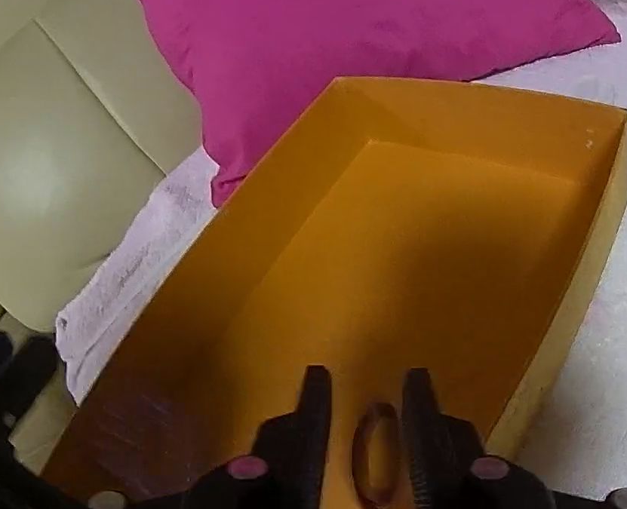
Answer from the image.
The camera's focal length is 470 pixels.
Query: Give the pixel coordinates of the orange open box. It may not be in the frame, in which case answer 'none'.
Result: (x=475, y=195)
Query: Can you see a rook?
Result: no
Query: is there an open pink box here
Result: no
